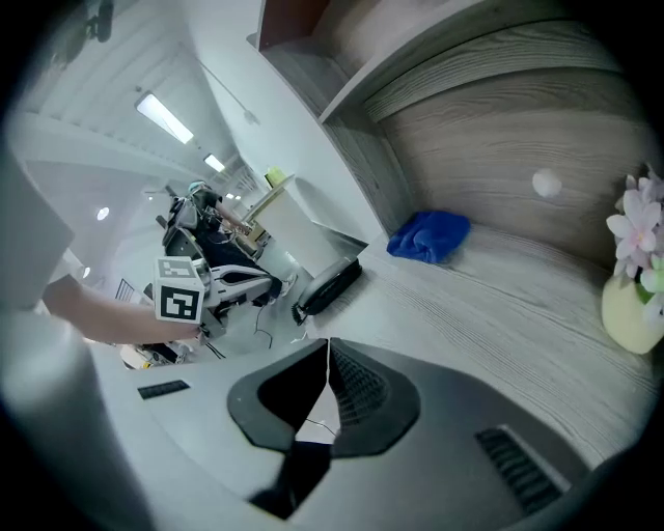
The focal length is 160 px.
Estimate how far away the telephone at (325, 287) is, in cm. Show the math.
Actual span ≈ 18.9 cm
Endpoints: (300, 311), (357, 259)
Span in the image = √((357 - 300)² + (311 - 259)²) = 77 px
Depth = focal length × actual span / span in the image = 160 × 18.9 / 77 = 39.3 cm
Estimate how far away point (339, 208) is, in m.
1.10
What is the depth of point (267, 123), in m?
0.83
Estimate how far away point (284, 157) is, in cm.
111.3
